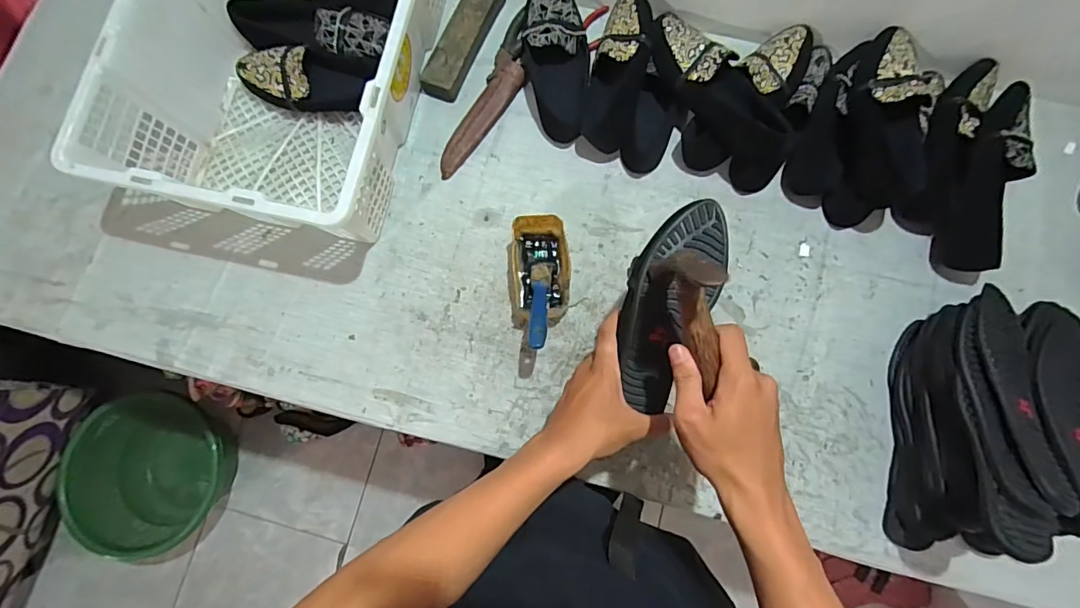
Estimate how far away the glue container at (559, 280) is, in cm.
64.4
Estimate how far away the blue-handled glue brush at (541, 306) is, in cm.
59.9
